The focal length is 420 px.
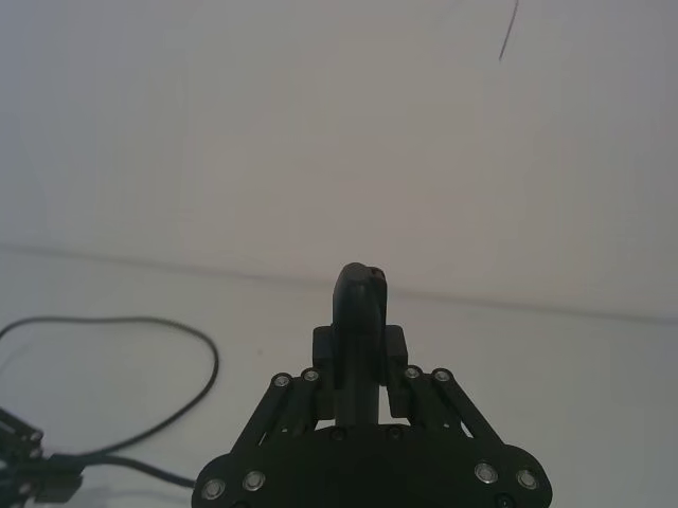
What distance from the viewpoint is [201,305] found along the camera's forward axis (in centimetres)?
48.6

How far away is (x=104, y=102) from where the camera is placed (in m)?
0.511

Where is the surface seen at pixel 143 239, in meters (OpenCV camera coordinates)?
(-0.283, -0.021, 0.594)

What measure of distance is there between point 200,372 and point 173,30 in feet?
1.243

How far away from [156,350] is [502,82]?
1.511 ft

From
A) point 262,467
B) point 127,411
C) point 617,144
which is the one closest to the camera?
point 262,467

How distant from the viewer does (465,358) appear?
436 mm

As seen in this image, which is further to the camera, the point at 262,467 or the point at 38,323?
the point at 38,323

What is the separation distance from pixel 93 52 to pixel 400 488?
577 millimetres

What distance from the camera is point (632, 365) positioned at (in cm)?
44.4

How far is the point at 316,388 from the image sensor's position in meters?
0.146

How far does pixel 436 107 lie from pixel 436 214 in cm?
13.1

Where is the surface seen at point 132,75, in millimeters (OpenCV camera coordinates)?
(-249, -214, 494)

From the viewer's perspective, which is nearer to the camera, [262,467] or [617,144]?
[262,467]

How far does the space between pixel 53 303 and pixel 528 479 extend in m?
0.529

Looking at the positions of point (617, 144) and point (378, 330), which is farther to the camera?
point (617, 144)

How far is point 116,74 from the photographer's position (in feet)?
1.625

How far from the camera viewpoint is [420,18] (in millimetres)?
425

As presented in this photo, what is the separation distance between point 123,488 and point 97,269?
33.2cm

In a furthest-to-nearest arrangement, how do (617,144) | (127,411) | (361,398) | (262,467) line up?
(617,144) → (127,411) → (361,398) → (262,467)

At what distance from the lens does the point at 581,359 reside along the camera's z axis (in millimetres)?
446

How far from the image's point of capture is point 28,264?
0.539 metres

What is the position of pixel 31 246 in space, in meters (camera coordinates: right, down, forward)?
(-0.444, -0.011, 0.591)
